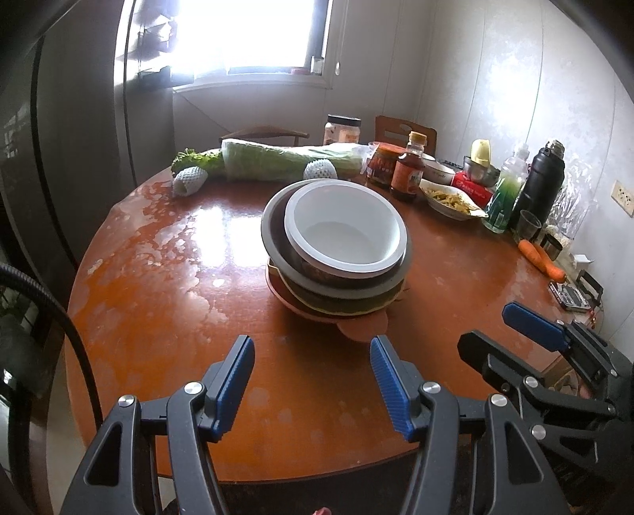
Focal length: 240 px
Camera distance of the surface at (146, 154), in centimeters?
76.3
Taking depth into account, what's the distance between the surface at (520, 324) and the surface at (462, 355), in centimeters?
7.0
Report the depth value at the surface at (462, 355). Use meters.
0.108
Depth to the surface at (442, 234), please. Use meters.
0.398
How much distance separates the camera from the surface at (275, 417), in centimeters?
15.9
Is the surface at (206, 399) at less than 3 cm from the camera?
no
